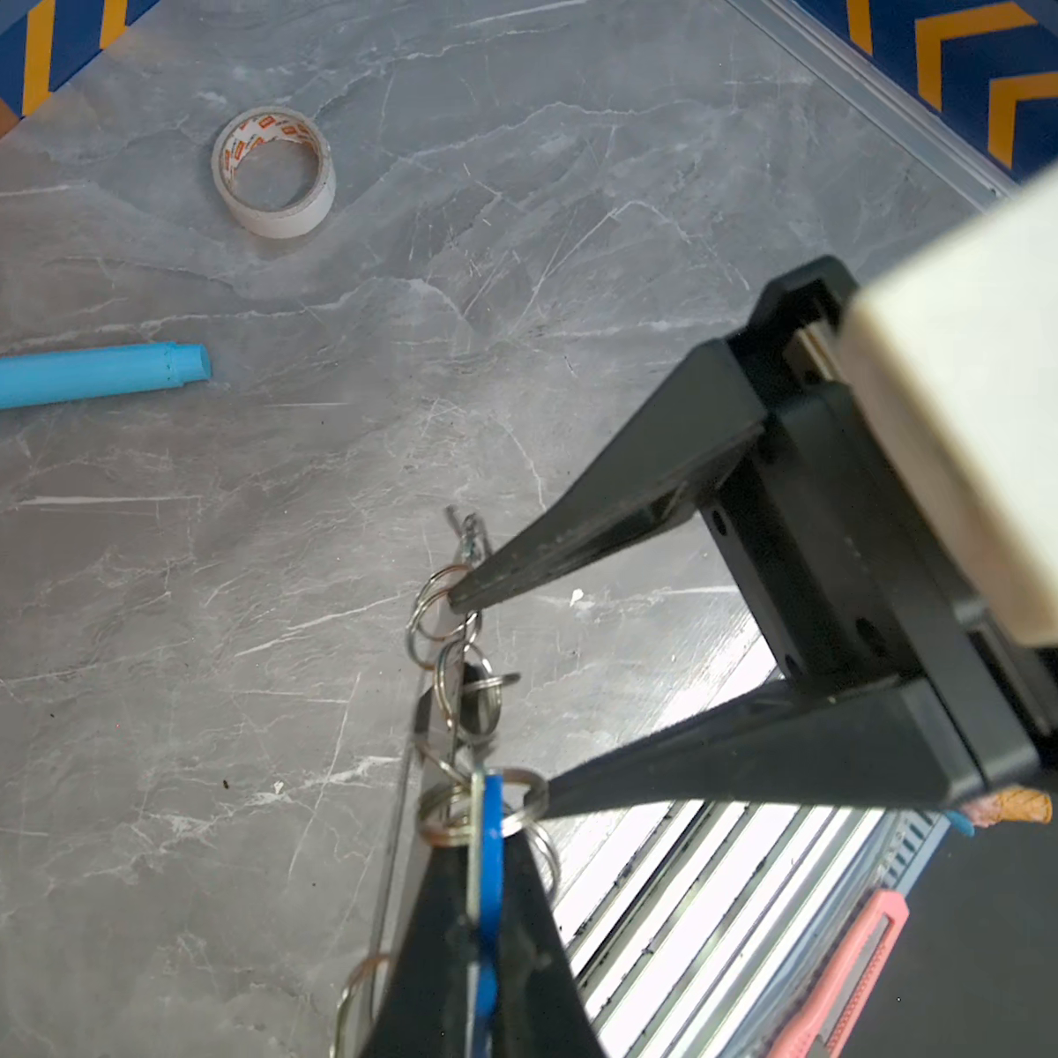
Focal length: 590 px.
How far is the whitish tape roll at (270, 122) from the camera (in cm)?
45.0
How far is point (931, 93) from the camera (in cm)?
57.0
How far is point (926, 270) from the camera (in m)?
0.05
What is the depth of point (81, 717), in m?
0.42
